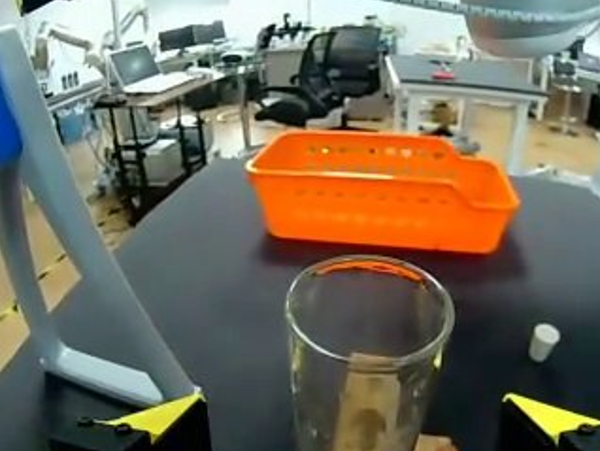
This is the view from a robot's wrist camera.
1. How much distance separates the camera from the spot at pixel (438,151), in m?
0.497 meters
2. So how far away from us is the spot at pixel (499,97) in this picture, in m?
1.506 meters
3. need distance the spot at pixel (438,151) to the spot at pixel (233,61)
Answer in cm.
215.0 centimeters
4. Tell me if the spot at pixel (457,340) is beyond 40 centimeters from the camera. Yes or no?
No
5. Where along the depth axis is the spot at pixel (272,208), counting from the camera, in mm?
442 millimeters
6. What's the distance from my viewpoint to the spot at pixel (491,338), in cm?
30.1 centimeters
